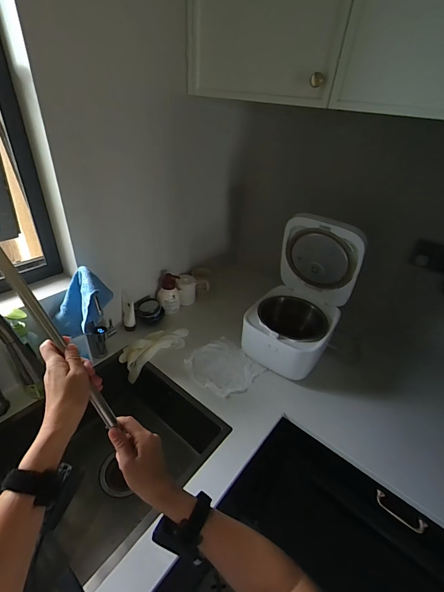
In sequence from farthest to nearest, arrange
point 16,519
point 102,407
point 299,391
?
point 299,391, point 102,407, point 16,519

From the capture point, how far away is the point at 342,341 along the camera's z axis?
48.85 inches

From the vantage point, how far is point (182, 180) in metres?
1.347

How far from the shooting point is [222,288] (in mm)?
1517

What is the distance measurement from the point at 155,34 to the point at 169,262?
684 millimetres

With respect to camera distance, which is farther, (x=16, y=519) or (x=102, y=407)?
(x=102, y=407)

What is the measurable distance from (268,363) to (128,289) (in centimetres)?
54.8

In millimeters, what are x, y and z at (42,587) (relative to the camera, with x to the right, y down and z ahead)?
(-309, 501, 498)

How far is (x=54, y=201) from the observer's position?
74.6 cm

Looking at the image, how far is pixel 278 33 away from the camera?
26.14 inches

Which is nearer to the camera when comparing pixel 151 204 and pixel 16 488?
pixel 16 488

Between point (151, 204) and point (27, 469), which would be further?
point (151, 204)

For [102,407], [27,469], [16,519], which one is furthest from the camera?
[102,407]

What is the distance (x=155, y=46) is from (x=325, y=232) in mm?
679

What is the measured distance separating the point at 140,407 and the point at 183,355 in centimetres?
29.1

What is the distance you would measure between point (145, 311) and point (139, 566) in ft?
2.274

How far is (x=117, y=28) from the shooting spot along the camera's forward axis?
684 mm

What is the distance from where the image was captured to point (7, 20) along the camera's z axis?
555 millimetres

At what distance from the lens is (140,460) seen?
42.7 centimetres

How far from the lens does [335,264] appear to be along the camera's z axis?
3.026 feet

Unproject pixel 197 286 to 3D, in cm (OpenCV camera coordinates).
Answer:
(-10.5, -4.0, 122.1)

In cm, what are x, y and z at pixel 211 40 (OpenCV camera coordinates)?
(-2.7, -66.4, 75.1)

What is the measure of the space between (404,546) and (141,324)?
1.022 m
